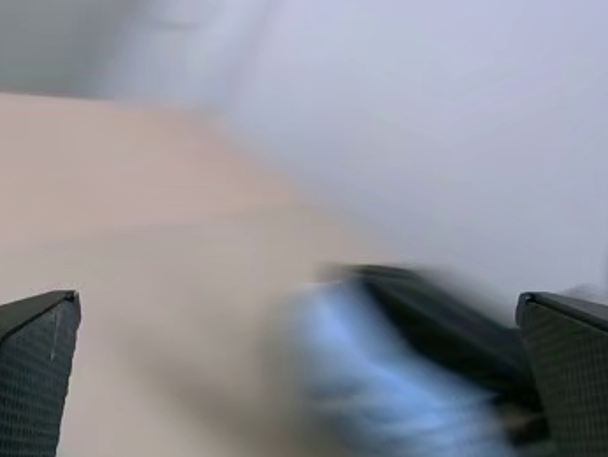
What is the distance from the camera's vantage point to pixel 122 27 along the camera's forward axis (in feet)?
2.680

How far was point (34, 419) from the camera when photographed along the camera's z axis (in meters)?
0.080

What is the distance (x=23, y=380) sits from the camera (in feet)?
0.251

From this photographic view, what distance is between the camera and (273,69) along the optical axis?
2.726 feet

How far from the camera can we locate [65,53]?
0.769m

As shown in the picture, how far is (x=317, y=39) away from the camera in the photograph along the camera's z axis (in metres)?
0.811

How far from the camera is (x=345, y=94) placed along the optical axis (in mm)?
806

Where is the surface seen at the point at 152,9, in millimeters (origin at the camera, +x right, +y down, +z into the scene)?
(-187, -269, 846)

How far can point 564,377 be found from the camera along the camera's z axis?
9.5cm

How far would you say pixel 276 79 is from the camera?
83.0 cm
